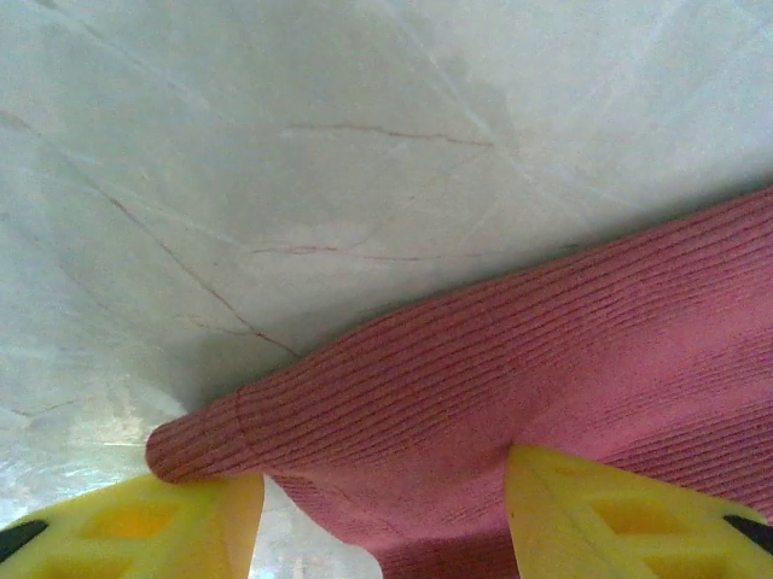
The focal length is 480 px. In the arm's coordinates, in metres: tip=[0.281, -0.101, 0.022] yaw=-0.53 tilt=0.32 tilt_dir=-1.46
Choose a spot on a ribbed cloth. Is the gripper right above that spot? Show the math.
Ribbed cloth: pixel (544, 350)
Going straight down, the gripper lands at: (383, 470)
Gap right in the picture ≈ 0.025 m
Gap up in the picture ≈ 0.032 m
Picture right, in the arm's axes = (cos(yaw), sin(yaw)) = (cos(-0.53), sin(-0.53)) = (0.863, -0.506)
Picture up, in the arm's axes = (-sin(yaw), cos(yaw)) = (0.506, 0.863)
Move = gap right × picture right + gap up × picture up = 0.025 × (0.863, -0.506) + 0.032 × (0.506, 0.863) = (0.038, 0.015) m
Target = tip + move = (0.281, -0.101) + (0.038, 0.015) = (0.319, -0.086) m
Length of the move = √(0.038² + 0.015²) = 0.041 m
Lined up (within 0.02 m)? 0.041 ≥ 0.02, so no
